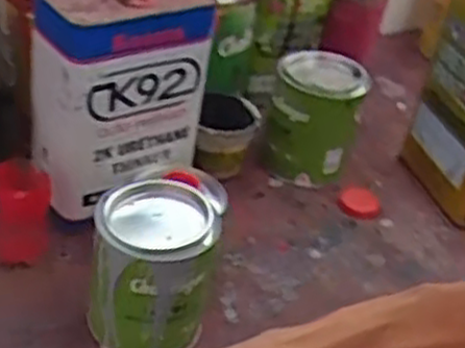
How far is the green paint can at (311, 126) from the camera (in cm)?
100.3
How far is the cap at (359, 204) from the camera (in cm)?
97.8
